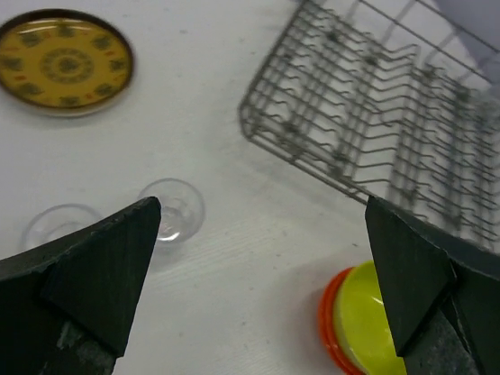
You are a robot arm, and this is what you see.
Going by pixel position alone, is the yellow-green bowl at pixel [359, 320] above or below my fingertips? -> Below
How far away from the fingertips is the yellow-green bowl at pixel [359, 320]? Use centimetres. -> Around 28.0 cm
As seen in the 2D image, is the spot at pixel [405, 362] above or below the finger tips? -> Below
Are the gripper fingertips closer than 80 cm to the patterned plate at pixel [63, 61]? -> Yes
